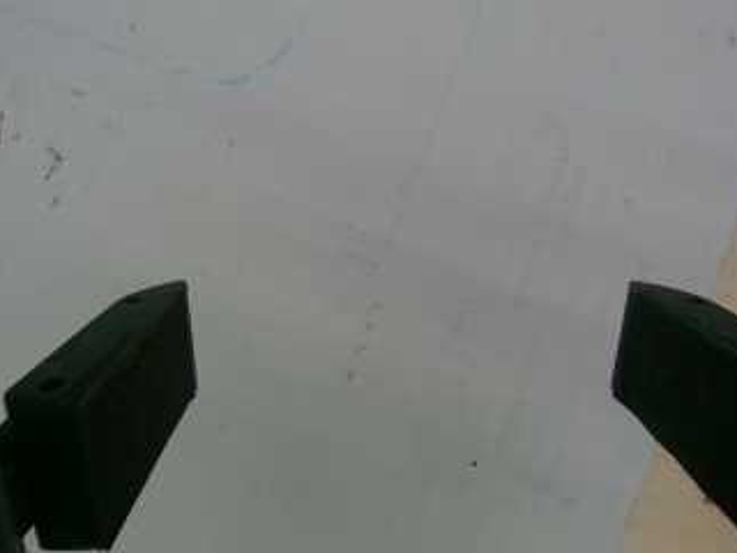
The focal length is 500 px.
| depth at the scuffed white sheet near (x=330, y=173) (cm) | 21 |
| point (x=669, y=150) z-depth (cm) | 20 |
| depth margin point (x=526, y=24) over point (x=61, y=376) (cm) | 15 |
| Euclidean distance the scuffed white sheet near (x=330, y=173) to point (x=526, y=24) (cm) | 10 |
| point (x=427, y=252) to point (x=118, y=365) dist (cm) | 15 |
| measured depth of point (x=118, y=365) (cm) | 7 |
